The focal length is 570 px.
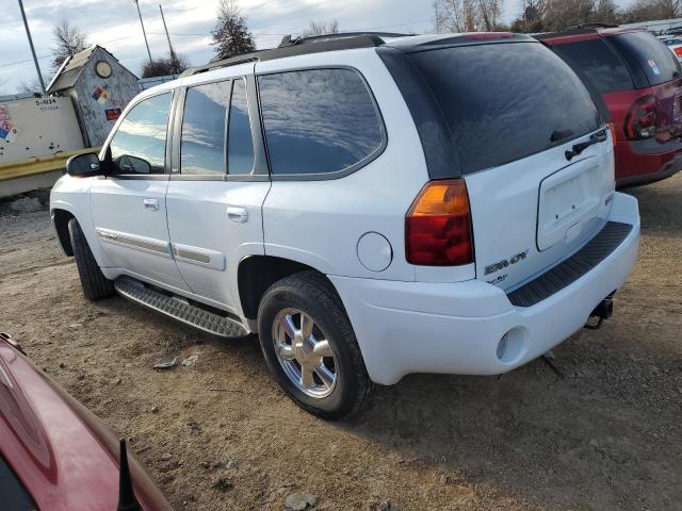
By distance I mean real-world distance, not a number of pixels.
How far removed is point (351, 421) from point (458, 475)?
66 centimetres

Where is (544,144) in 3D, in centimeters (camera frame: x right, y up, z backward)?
(93, 51, -262)

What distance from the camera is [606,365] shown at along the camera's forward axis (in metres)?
3.20

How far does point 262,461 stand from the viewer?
275 cm

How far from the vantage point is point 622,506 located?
7.40 feet

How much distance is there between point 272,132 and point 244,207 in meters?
0.40

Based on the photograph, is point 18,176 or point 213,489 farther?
point 18,176

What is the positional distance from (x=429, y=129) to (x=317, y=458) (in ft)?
5.28

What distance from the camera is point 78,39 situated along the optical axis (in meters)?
49.3

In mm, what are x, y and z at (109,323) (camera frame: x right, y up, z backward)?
(-1864, -544, -4609)

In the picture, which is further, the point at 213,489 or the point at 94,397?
the point at 94,397

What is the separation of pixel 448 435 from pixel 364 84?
1.70 meters

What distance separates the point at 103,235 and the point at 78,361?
964mm

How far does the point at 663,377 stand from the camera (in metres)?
3.04

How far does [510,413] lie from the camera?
290cm

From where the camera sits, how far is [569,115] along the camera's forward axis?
284 centimetres

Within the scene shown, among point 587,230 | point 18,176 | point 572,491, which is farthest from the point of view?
point 18,176

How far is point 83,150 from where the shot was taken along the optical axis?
11516 mm

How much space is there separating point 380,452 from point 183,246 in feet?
5.52

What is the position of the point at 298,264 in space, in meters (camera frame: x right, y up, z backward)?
(-0.21, -0.05, -2.86)

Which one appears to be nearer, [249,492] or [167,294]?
[249,492]

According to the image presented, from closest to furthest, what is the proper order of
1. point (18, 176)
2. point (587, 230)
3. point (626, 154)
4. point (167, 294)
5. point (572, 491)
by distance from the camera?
1. point (572, 491)
2. point (587, 230)
3. point (167, 294)
4. point (626, 154)
5. point (18, 176)

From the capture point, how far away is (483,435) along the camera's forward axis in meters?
2.76
